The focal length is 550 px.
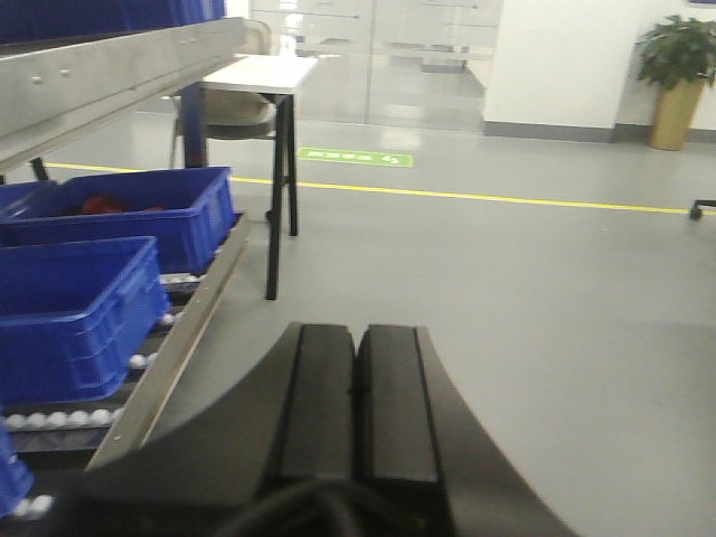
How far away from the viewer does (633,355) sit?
1715 millimetres

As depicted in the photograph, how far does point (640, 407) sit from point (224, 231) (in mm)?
1227

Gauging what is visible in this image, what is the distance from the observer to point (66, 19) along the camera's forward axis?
1121mm

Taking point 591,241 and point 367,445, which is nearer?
point 367,445

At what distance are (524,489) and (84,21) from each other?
1275mm

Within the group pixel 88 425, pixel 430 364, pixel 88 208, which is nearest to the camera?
pixel 430 364

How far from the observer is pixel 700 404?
151.9 cm

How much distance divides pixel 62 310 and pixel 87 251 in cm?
15.2

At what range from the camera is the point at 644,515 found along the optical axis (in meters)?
1.19

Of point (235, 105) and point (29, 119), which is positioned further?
point (235, 105)

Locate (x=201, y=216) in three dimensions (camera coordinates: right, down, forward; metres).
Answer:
(-0.354, -0.067, 1.385)

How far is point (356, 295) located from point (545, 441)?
2.660 feet

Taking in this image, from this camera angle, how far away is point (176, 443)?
7.8cm

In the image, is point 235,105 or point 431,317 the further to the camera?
point 235,105

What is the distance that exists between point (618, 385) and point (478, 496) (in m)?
1.72

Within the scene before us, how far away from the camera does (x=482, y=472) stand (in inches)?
3.15

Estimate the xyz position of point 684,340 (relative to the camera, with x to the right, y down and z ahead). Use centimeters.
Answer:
(109.4, 31.4, 179.8)

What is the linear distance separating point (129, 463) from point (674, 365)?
6.340ft

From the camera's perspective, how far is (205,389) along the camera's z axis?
1.50 meters

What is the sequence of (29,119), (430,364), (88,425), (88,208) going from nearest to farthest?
1. (430,364)
2. (29,119)
3. (88,425)
4. (88,208)

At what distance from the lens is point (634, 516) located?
118.7cm

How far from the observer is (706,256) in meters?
2.39

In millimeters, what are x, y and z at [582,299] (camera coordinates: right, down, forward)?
(862, 203, 2017)
